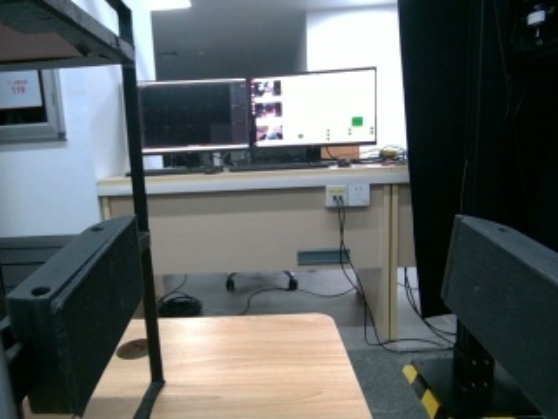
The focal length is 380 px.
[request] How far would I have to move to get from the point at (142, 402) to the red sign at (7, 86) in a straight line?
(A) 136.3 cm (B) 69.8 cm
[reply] A
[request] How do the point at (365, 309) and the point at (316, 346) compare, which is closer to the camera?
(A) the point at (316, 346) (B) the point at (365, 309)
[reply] A
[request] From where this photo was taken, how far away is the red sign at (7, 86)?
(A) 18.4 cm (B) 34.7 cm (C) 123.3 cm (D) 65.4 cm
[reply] C
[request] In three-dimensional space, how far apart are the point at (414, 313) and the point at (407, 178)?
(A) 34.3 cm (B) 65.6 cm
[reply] B
